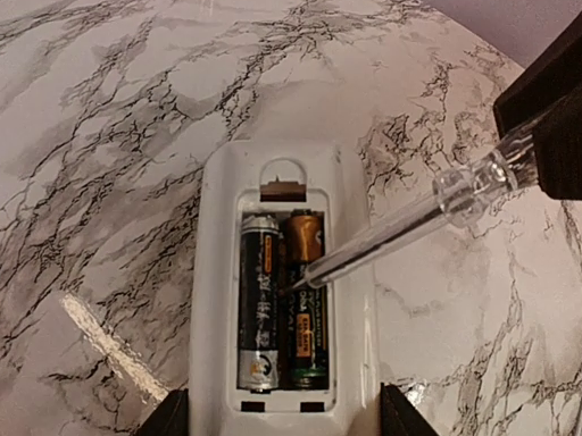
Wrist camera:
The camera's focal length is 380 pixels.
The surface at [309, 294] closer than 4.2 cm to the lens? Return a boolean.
false
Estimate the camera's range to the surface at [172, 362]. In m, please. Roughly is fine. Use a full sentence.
The surface at [172, 362] is at a depth of 0.15 m.
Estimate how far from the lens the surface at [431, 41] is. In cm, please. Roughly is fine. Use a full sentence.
The camera is separated from the surface at [431, 41] by 39 cm.
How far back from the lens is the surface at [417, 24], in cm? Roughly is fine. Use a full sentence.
The camera is separated from the surface at [417, 24] by 41 cm.
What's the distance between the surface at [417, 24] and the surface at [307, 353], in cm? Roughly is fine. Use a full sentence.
The distance from the surface at [417, 24] to the surface at [307, 353] is 44 cm.
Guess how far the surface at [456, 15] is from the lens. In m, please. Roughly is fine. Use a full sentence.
The surface at [456, 15] sits 0.48 m from the camera.
